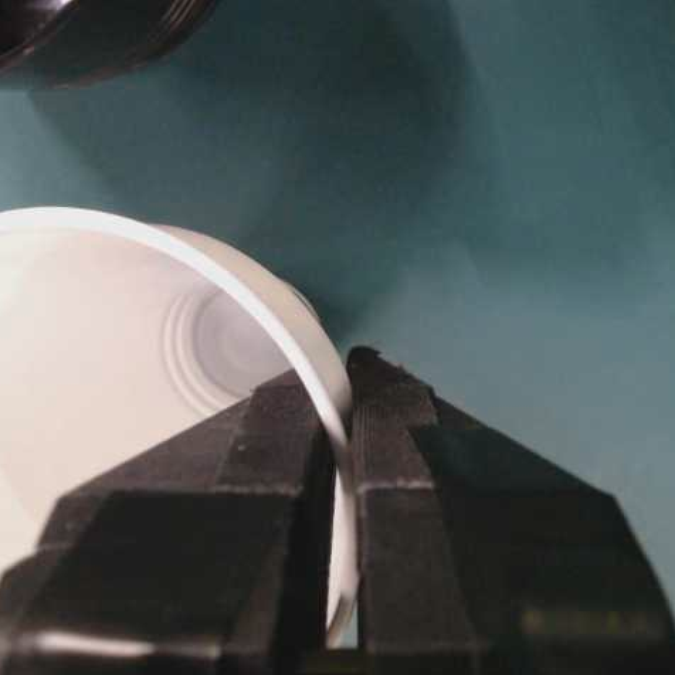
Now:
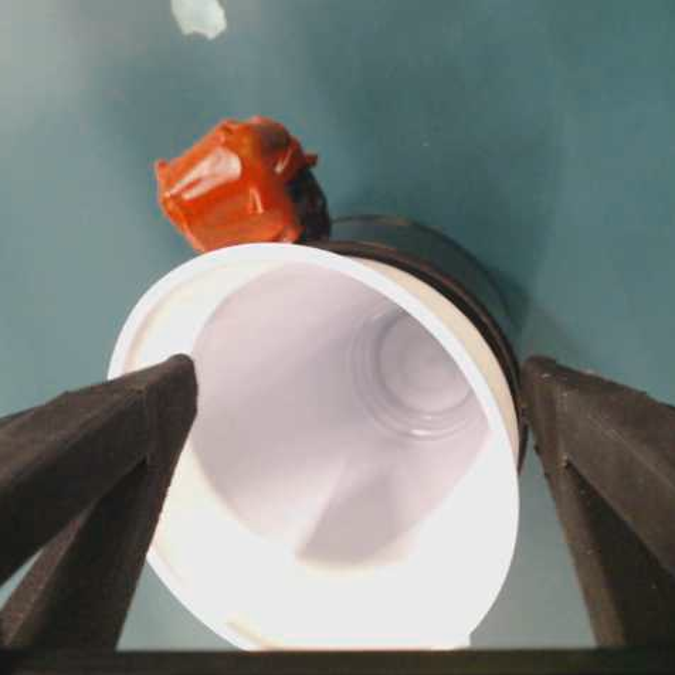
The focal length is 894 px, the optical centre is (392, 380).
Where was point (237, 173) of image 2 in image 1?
out of view
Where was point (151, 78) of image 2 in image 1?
out of view
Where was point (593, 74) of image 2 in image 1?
out of view
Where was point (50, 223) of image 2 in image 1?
out of view
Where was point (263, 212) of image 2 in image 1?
out of view
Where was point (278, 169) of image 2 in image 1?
out of view
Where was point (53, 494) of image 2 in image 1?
on the gripper
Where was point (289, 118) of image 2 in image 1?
out of view
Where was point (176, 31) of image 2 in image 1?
out of view
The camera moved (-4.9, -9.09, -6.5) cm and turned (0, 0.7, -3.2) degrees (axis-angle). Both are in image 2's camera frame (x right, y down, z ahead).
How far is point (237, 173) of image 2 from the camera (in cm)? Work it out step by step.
Match in image 1: out of view, so can't triangulate
Estimated depth ≈ 15.7 cm
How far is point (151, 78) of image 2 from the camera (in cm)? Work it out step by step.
Match in image 1: out of view, so can't triangulate
Estimated depth ≈ 22.7 cm
